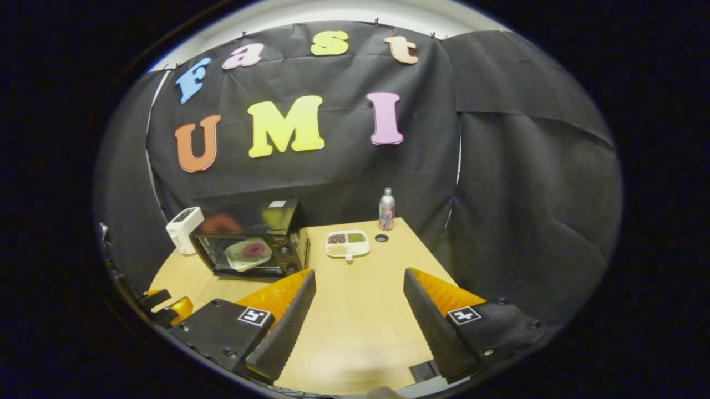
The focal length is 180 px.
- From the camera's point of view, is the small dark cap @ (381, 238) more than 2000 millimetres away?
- no
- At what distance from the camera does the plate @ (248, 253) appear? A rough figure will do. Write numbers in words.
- four hundred sixty-seven millimetres
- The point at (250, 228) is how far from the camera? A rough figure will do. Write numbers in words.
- three hundred ninety-eight millimetres
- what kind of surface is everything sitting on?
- it's all on a light wooden table.
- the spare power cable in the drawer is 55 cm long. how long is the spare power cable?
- 55 cm
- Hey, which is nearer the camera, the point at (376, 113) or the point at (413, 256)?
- the point at (413, 256)
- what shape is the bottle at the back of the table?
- a tall cylinder with a narrower top
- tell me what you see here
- a gripper's two jaws reach over a table with a black oven-like box, a divided food tray and a bottle, with colorful letters on a dark curtain behind.
